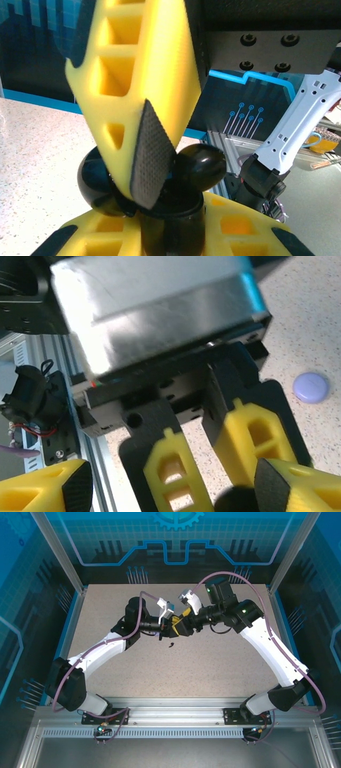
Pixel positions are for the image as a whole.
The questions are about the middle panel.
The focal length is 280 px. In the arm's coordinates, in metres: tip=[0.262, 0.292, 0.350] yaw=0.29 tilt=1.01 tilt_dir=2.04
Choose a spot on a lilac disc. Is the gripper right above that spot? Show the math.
Lilac disc: pixel (311, 386)
Going straight down, the gripper lands at: (182, 477)
Offset right in the picture ≈ 0.124 m
Offset up in the picture ≈ 0.168 m
Picture right, in the arm's axes = (cos(yaw), sin(yaw)) = (cos(0.29), sin(0.29)) = (0.958, 0.286)
Picture up, in the arm's axes = (-sin(yaw), cos(yaw)) = (-0.286, 0.958)
Move = offset right * picture right + offset up * picture up = 0.124 * (0.958, 0.286) + 0.168 * (-0.286, 0.958) = (0.071, 0.196) m
New position = tip + move = (0.262, 0.292) + (0.071, 0.196) = (0.333, 0.488) m
Distance to move = sqrt(0.071^2 + 0.196^2) = 0.208 m
Lined up (within 0.02 m)? 0.208 >= 0.02, so no
